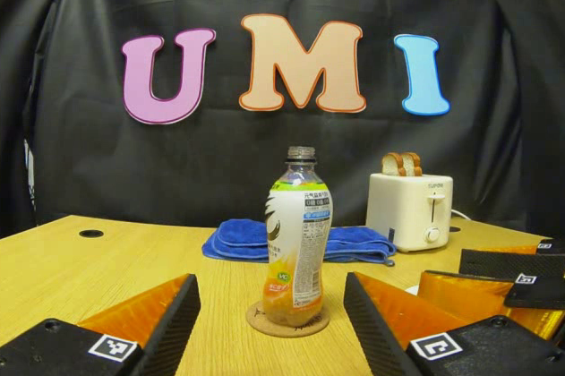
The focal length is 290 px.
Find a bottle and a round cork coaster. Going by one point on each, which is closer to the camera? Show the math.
Bottle: pixel (298, 204), depth: about 23.1 cm
Round cork coaster: pixel (255, 316), depth: about 25.7 cm
Compare the depths: 23.1 < 25.7
Answer: bottle
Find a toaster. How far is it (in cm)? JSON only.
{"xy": [410, 200], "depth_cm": 46.8}
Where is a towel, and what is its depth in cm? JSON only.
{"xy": [358, 244], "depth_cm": 46.2}
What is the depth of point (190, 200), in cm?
71.8
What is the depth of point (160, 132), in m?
0.718
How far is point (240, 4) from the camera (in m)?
0.758
